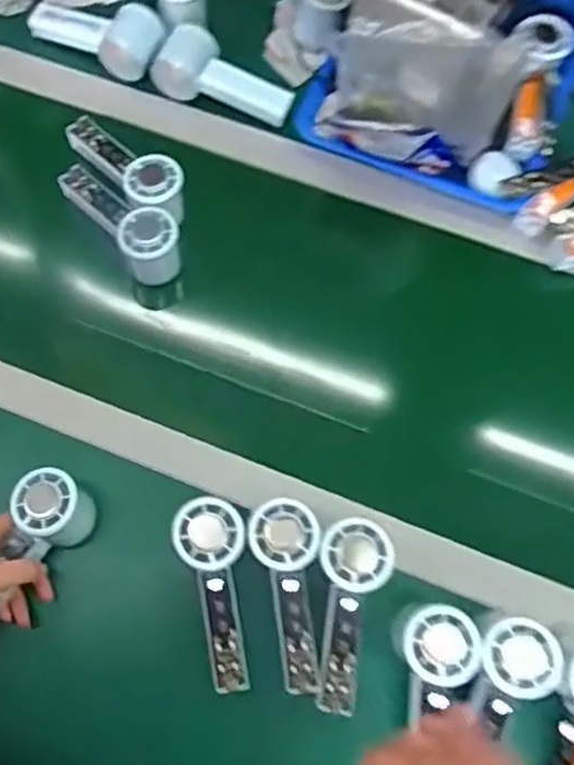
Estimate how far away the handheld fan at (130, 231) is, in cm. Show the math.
Endpoints: (78, 164), (175, 280)
Actual size: about 15.1 cm
Size in pixels = sqrt((175 - 78)^2 + (280 - 164)^2) = 151 px
Focal length: about 700 px
Distance from the camera = focal length * actual size / size in pixels = 700 * 15.1 / 151 = 70.0 cm
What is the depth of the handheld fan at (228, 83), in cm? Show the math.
Endpoints: (159, 49), (288, 113)
Actual size: about 15.7 cm
Size in pixels = sqrt((288 - 159)^2 + (113 - 49)^2) = 144 px
Distance from the camera = focal length * actual size / size in pixels = 700 * 15.7 / 144 = 76.3 cm
